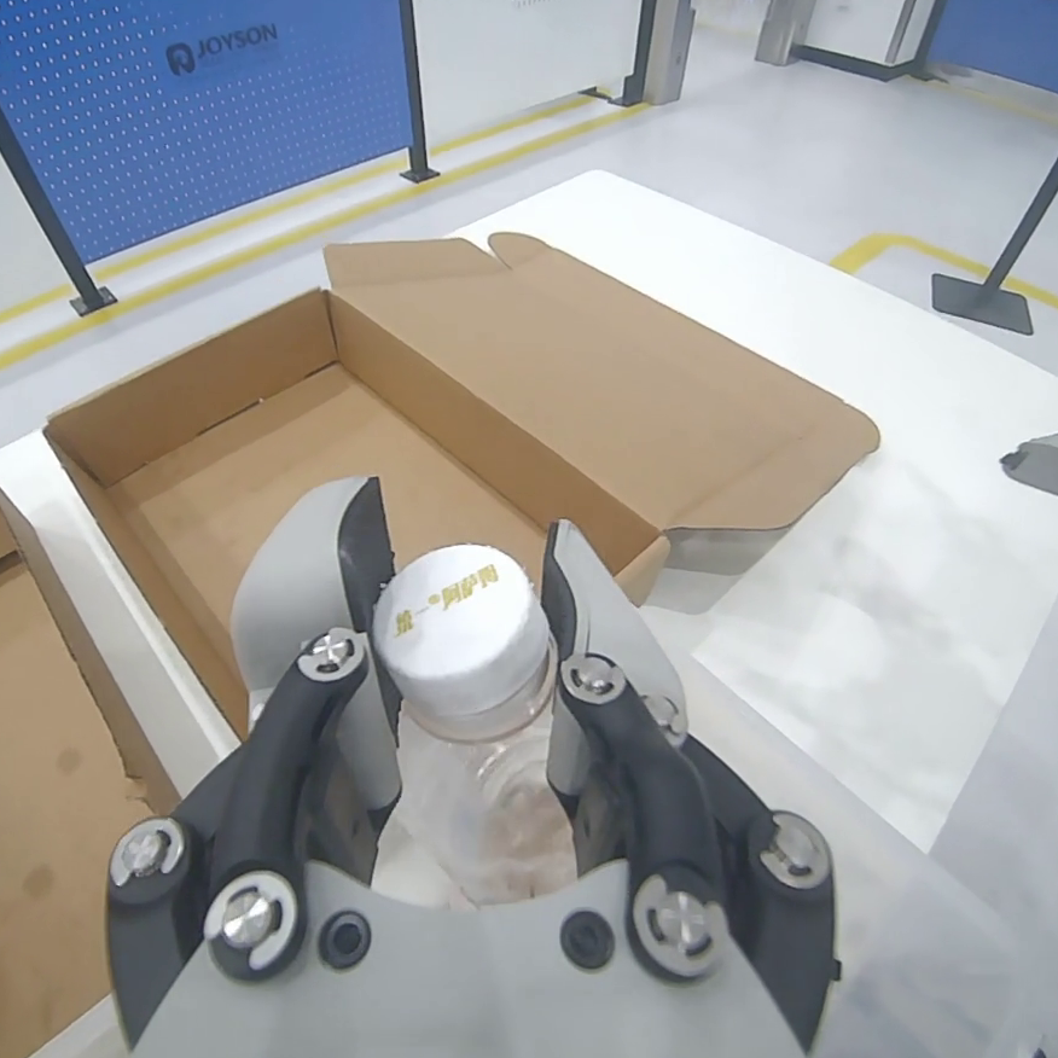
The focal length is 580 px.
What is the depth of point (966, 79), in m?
3.086
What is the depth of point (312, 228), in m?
2.280
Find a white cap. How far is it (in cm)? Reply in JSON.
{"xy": [463, 637], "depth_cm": 11.2}
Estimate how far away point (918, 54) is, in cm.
312.4
